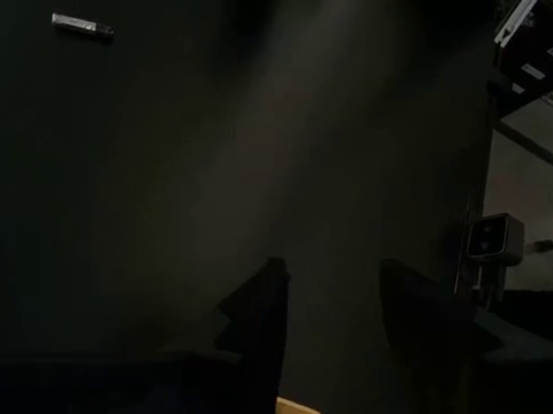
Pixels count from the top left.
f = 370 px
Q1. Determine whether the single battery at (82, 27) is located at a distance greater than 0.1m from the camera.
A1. Yes.

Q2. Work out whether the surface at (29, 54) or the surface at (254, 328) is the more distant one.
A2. The surface at (29, 54).

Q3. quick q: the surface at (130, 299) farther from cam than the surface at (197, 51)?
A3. No.

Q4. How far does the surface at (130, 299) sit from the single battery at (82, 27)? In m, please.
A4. 0.226m.

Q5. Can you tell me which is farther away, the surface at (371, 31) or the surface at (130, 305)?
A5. The surface at (371, 31).

